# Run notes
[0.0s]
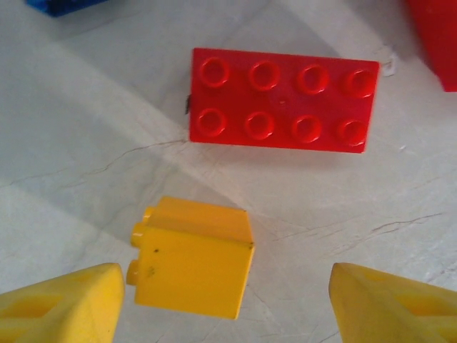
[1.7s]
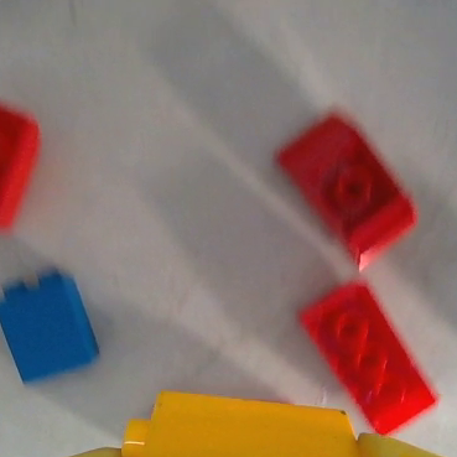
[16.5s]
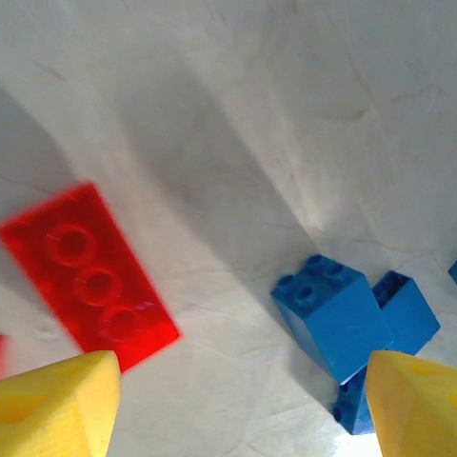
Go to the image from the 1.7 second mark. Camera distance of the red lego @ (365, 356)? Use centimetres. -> 20.7
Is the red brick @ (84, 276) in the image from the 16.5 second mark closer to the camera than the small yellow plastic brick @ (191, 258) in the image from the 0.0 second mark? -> No
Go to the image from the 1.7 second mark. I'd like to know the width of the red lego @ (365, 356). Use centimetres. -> 3.1
